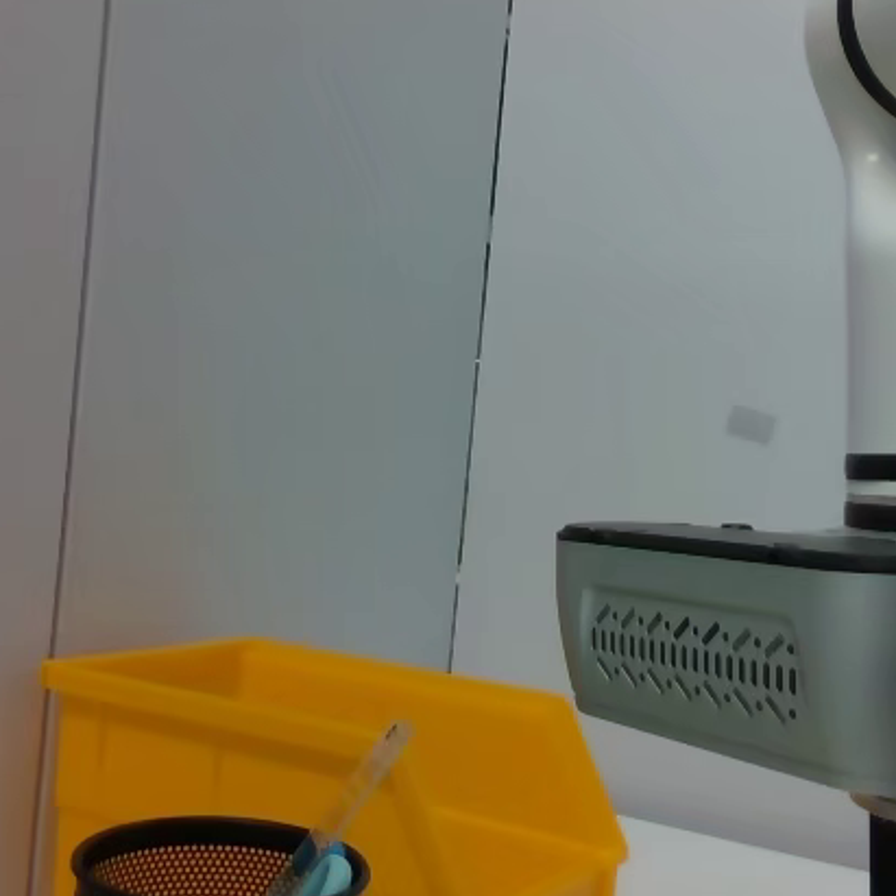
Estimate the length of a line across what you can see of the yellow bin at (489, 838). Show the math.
Physical span ~ 24.5 cm
Edge pixels: (58, 775), (624, 853)
Apparent span = sqrt((624 - 58)**2 + (853 - 775)**2) = 571 px
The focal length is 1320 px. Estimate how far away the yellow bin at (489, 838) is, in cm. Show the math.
Depth = focal length * physical span / apparent span = 1320 * 24.5 / 571 = 56.6 cm
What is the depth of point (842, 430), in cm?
85.1
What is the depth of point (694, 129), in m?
0.897
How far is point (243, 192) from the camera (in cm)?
69.6
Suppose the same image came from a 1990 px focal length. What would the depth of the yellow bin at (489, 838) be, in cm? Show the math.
Depth = focal length * physical span / apparent span = 1990 * 24.5 / 571 = 85.4 cm
